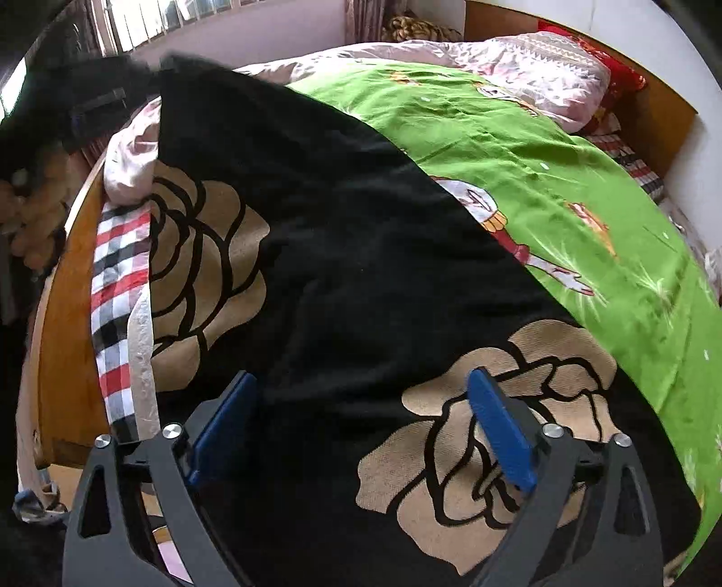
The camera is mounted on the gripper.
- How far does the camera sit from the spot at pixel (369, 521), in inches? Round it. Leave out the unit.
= 3
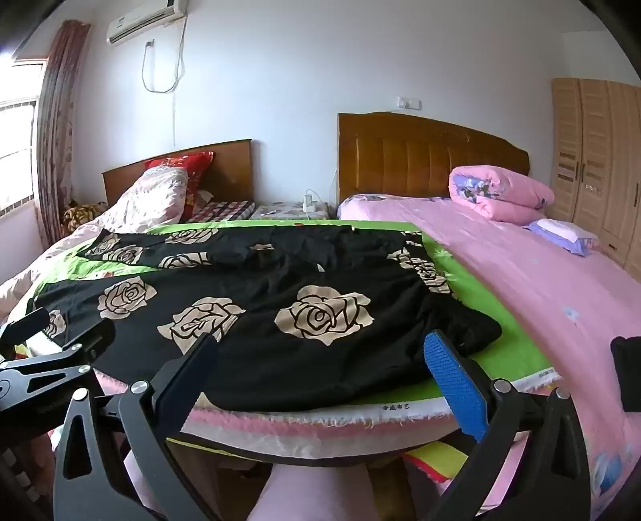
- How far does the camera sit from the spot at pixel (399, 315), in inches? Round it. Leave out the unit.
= 11
